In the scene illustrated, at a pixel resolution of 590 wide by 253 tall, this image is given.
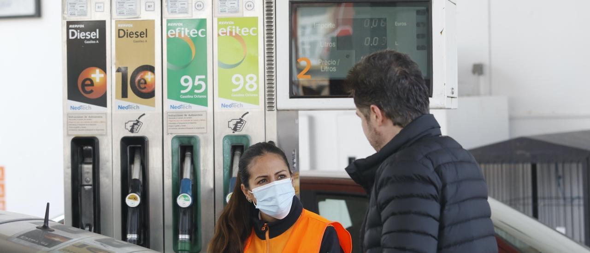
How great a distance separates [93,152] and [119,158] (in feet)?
0.44

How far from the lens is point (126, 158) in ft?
19.2

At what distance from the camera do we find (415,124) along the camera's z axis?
3.73 m

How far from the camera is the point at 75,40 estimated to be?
19.1 ft

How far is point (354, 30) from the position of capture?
5781mm

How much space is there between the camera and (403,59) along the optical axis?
3783 millimetres

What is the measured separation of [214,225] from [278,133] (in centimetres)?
48

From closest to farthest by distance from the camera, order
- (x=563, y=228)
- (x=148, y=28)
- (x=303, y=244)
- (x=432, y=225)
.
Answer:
1. (x=432, y=225)
2. (x=303, y=244)
3. (x=148, y=28)
4. (x=563, y=228)

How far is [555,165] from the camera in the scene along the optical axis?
17078 mm

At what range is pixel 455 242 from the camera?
11.8 ft

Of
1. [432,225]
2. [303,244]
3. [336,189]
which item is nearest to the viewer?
[432,225]

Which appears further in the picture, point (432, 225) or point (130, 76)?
point (130, 76)

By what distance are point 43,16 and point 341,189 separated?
9.63 meters

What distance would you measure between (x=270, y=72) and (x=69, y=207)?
1.05 metres

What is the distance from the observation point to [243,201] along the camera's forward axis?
17.3 feet

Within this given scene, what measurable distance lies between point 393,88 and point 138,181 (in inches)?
88.3

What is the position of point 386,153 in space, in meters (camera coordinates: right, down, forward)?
(0.25, 0.08, 3.79)

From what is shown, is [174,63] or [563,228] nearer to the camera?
[174,63]

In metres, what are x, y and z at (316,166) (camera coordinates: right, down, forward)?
(0.27, 0.51, 17.14)

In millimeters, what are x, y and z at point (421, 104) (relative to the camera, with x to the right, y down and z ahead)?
(350, -61, 3779)

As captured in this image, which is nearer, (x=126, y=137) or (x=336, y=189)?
(x=126, y=137)

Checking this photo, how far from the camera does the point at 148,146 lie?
5781 mm

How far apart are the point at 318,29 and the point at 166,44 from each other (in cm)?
64
